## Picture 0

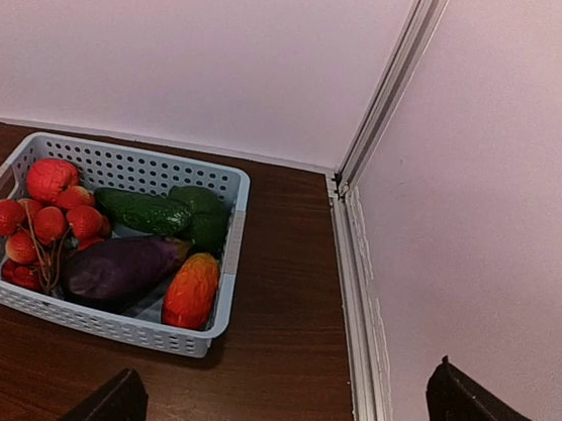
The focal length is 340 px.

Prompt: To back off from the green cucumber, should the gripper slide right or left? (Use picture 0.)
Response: Right

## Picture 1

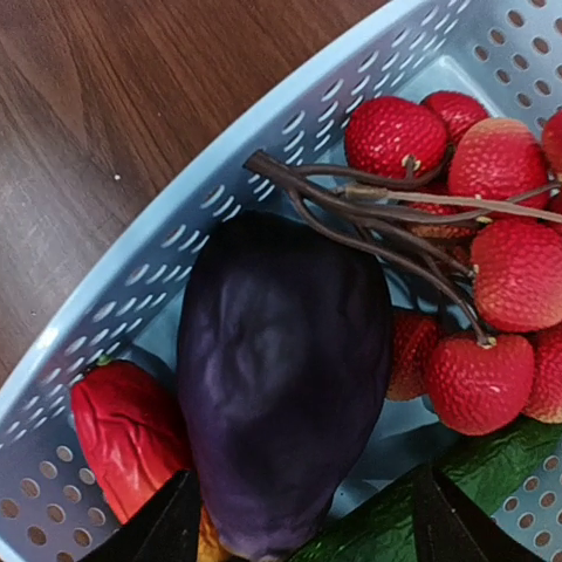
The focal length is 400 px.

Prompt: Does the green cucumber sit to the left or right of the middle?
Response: Right

